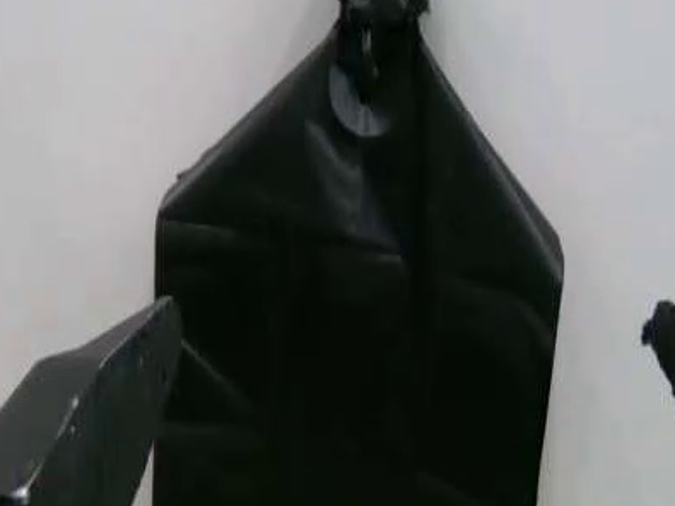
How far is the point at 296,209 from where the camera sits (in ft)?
1.390

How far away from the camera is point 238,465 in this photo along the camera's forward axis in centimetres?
45.9

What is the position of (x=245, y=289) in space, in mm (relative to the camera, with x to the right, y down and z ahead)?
(-73, 22, 439)

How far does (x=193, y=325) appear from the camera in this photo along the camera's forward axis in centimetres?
44.7

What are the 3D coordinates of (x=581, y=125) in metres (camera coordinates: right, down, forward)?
(0.176, -0.069, 0.399)

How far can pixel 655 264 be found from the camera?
39.3cm

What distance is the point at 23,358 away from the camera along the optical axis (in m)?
0.539

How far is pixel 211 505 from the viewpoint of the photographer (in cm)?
46.5

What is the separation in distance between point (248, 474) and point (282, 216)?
0.166m

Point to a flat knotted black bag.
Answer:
(359, 390)

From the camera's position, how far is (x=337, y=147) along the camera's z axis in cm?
41.4

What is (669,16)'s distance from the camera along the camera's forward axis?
1.248ft

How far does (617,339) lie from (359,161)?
21.6cm

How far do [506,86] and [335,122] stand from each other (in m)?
0.127

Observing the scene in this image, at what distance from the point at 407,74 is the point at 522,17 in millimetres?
89
